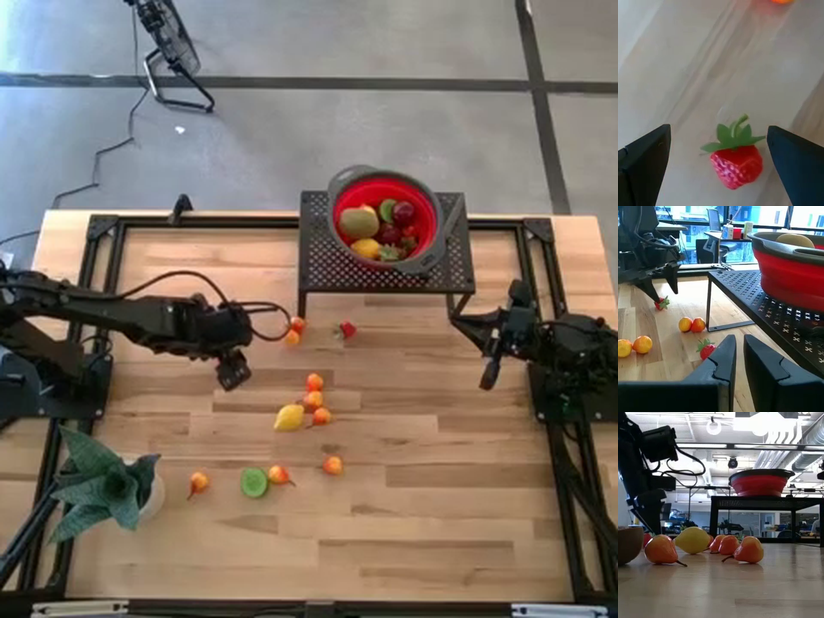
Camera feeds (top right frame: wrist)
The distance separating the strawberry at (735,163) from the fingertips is 0.018 m.
